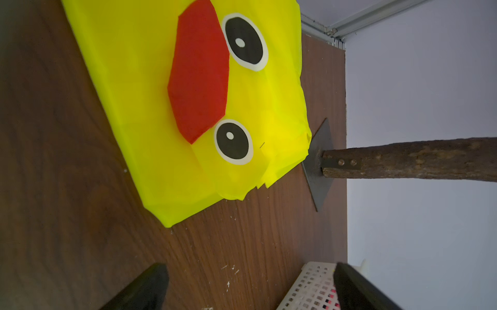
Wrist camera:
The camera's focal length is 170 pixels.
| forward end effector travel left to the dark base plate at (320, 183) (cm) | 26.4 |
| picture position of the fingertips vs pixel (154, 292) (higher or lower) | higher |
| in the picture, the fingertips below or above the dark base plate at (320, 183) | below |
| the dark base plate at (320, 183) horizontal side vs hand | right |
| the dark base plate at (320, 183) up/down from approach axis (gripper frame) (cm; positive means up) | -12.2 |
